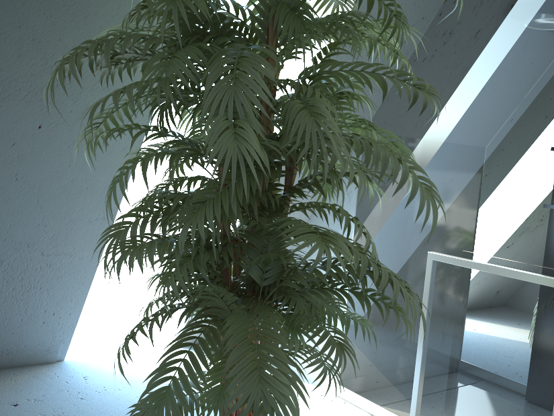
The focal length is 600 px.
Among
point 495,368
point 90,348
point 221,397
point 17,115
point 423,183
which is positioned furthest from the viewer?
point 90,348

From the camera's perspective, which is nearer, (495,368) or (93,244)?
(495,368)

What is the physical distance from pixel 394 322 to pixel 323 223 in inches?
27.1

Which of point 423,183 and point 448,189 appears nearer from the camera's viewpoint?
point 423,183

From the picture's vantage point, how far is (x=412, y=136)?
8.88 ft

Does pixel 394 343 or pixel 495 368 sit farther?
pixel 394 343

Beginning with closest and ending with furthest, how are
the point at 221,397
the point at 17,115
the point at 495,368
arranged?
the point at 221,397, the point at 17,115, the point at 495,368

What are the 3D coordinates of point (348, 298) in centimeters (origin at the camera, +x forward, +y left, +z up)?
(143, -17, -22)

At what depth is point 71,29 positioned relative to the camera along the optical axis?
197 cm

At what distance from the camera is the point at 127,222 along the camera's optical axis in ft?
4.68

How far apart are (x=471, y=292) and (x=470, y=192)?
1.33 feet

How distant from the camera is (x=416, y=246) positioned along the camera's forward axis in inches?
105

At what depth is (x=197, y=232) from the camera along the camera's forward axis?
1.51 metres

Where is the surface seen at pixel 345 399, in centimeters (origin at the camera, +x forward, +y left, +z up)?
(301, -35, -98)

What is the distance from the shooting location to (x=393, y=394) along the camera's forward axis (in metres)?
2.75

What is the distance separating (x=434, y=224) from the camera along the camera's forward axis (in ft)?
4.25

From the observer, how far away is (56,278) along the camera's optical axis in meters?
2.76

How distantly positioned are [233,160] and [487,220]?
153 centimetres

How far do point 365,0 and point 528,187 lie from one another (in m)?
0.97

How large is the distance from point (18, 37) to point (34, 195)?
2.28 ft

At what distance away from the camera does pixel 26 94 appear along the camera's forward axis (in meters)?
2.06

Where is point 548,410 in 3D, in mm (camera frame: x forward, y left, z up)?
(2153, -988, -736)

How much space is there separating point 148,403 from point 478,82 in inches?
71.6
